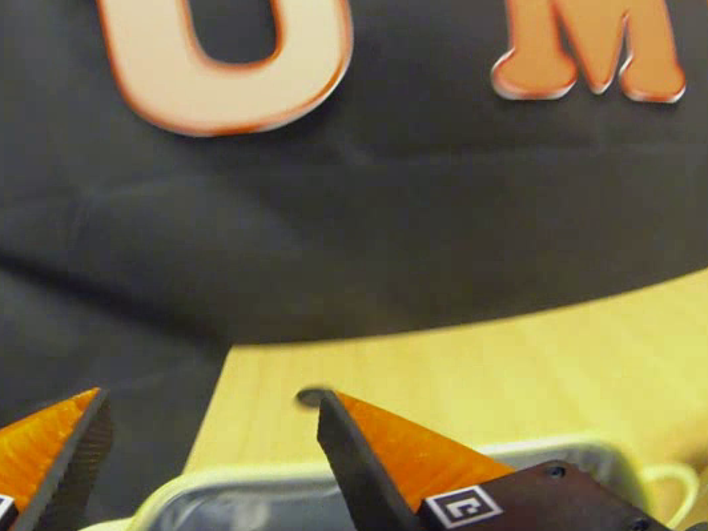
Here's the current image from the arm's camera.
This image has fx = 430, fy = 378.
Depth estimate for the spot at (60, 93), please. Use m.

The spot at (60, 93) sits about 0.402 meters away.

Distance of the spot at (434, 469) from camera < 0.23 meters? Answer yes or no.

Yes.

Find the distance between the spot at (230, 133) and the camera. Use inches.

I'd say 18.0 inches.

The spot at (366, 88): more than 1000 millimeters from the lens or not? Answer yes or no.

No.

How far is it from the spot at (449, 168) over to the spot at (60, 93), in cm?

~51.5 centimeters

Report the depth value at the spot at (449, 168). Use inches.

Depth: 20.8 inches.

